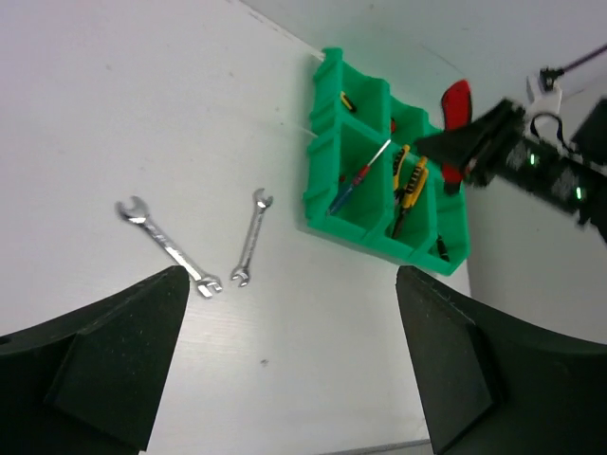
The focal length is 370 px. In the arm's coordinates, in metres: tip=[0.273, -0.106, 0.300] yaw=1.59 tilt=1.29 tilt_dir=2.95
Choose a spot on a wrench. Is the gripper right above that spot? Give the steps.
Wrench: pixel (207, 283)
Spot straight below the gripper: (128, 327)
Gap right in the image: about 0.082 m
Gap up in the image: about 0.056 m
Image right, in the arm's axes = (cos(yaw), sin(yaw)) = (cos(1.59), sin(1.59)) = (-0.019, 1.000)
Image up, in the arm's axes = (-sin(yaw), cos(yaw)) = (-1.000, -0.019)
Move = gap right * image right + gap up * image up = 0.082 * (-0.019, 1.000) + 0.056 * (-1.000, -0.019) = (-0.058, 0.081) m
Goal = tip + move = (0.273, -0.106) + (-0.058, 0.081) = (0.215, -0.025) m
Distance to move = sqrt((-0.058)^2 + 0.081^2) = 0.100 m
Lined up (within 0.02 m)? 0.100 >= 0.02, so no
